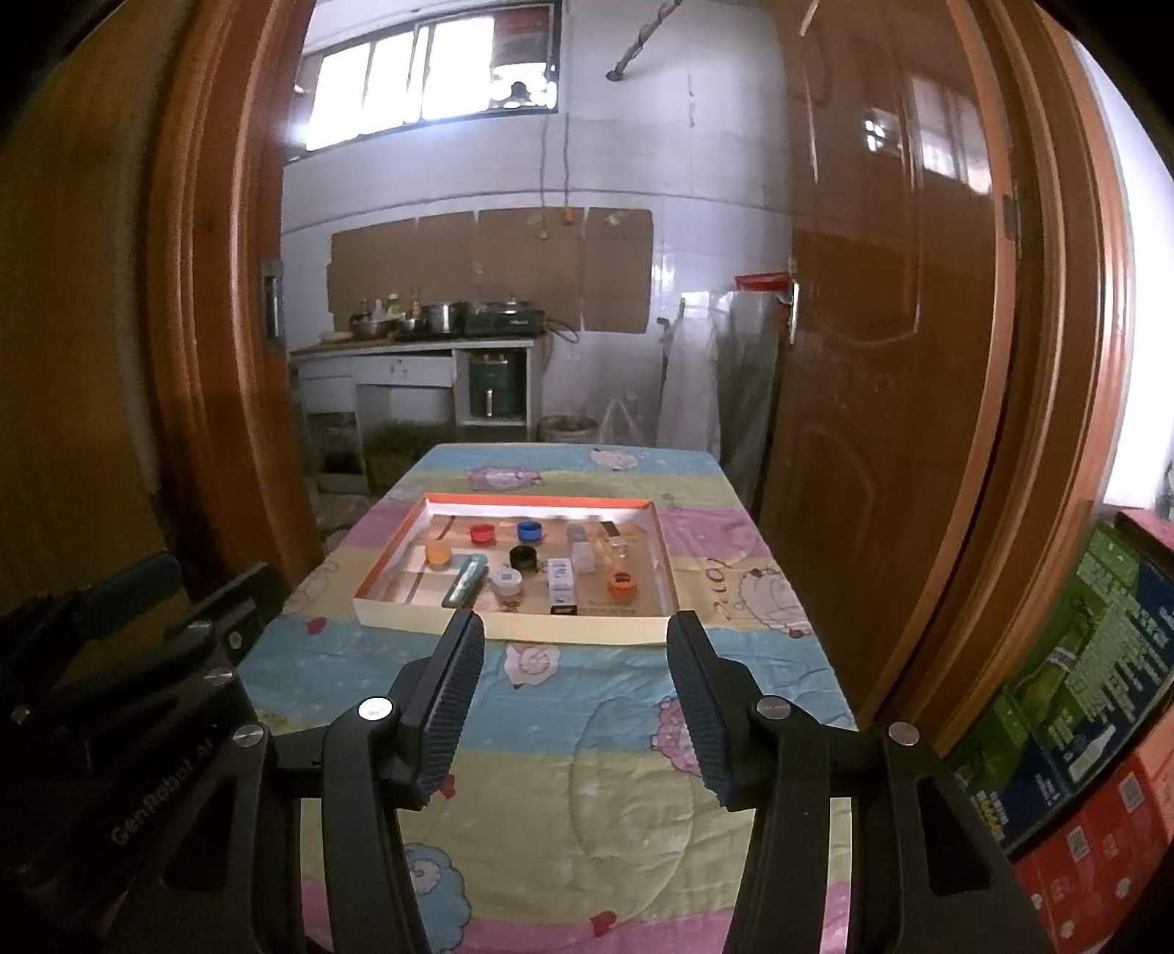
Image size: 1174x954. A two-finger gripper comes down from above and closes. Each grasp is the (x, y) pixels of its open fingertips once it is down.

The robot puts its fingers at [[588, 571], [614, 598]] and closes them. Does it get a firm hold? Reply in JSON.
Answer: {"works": false, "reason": "slips"}

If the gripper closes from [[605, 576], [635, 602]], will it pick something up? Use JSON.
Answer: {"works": true}

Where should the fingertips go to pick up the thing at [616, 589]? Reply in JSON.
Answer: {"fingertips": [[597, 586], [646, 589]]}

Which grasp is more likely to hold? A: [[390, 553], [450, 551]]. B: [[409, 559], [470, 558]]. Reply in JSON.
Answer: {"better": "B", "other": "slips"}

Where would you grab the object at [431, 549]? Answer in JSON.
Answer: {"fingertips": [[416, 558], [463, 556]]}

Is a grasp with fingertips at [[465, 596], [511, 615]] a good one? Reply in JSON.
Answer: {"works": false, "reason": "misses"}

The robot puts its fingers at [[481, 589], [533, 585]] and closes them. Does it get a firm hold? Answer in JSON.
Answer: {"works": true}

